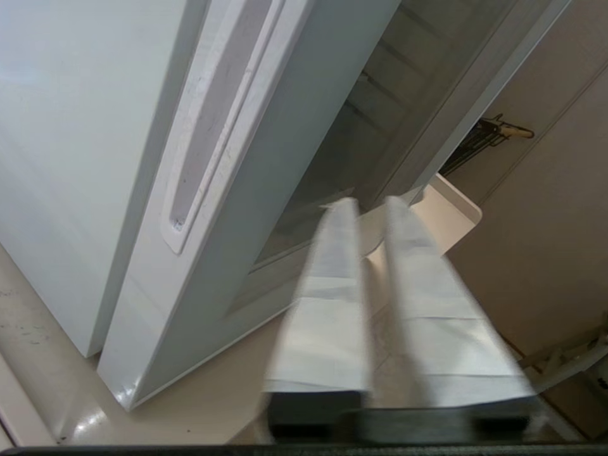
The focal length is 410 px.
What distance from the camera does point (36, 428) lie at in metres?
0.268

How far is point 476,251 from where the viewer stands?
82.01 inches

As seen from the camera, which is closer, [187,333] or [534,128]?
[187,333]

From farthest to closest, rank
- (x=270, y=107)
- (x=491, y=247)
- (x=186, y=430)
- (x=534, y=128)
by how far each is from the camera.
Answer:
(x=491, y=247) > (x=534, y=128) > (x=186, y=430) > (x=270, y=107)

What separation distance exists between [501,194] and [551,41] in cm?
67.6

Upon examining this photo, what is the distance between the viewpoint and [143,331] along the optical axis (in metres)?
0.250

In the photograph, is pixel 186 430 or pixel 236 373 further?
pixel 236 373

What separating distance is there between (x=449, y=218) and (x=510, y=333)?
1.614 m

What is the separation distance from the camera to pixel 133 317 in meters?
0.253

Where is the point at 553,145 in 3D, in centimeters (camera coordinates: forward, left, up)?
(171.5, -109.0, 36.2)

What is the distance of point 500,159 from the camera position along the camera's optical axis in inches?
73.49

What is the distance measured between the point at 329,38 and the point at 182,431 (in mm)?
299

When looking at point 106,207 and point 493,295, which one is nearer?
point 106,207

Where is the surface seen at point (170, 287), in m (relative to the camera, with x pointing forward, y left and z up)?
(0.220, 0.069, -0.031)

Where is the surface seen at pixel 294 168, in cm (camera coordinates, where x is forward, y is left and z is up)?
(21.2, 0.4, 3.1)

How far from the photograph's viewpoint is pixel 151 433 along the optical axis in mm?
310

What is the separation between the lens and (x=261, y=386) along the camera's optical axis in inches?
14.83

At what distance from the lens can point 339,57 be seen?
0.170 m

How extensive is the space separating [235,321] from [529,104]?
184.0 centimetres

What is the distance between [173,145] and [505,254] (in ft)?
6.905

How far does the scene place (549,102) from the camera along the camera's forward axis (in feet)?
5.496

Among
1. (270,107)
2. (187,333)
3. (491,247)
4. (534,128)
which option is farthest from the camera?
(491,247)

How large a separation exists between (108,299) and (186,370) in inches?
3.75
